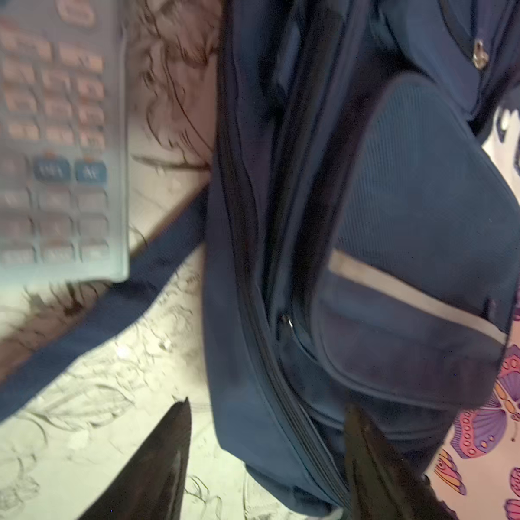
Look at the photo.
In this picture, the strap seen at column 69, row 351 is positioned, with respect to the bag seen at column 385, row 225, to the left.
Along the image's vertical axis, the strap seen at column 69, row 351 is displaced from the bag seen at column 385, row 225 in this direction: down.
